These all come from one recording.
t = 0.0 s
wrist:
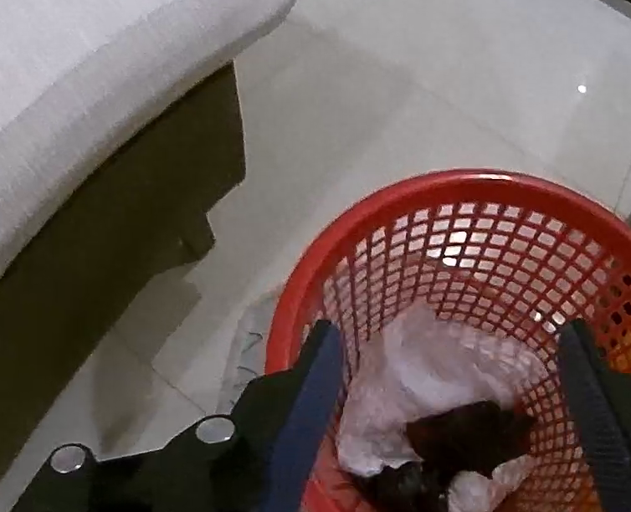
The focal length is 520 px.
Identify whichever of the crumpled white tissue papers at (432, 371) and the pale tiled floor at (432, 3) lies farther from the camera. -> the pale tiled floor
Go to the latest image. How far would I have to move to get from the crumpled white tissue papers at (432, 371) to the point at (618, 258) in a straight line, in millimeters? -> roughly 134 mm
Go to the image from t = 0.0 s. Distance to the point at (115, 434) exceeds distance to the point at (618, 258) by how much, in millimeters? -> roughly 328 mm
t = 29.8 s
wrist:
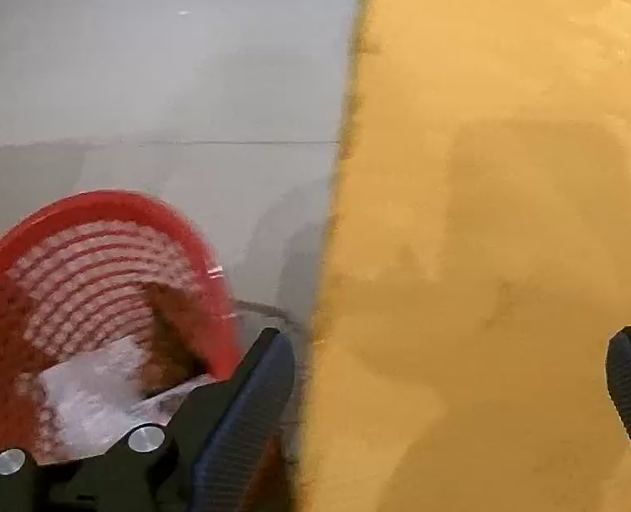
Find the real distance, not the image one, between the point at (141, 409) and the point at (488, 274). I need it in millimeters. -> roughly 218 mm
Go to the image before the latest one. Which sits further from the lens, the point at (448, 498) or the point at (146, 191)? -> the point at (146, 191)
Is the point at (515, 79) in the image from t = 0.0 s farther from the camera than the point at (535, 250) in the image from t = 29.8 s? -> yep
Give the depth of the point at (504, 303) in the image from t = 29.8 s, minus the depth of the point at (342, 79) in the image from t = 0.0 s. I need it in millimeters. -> -624 mm
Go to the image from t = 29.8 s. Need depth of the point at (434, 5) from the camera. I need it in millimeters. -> roughly 354 mm
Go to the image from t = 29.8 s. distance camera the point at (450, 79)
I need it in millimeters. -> roughly 306 mm
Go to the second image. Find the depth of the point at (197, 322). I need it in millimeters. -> roughly 312 mm
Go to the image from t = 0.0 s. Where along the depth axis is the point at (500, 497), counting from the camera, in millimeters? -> roughly 316 mm
